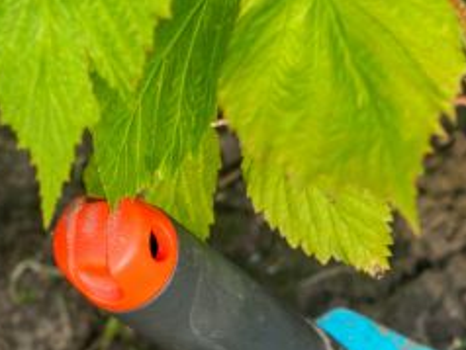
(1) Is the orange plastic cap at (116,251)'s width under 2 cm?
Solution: no
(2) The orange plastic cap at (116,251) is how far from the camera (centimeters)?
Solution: approx. 49.3 cm
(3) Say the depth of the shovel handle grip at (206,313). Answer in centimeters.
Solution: approx. 54.1 cm
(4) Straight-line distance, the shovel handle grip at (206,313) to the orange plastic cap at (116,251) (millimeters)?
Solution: approx. 57 mm
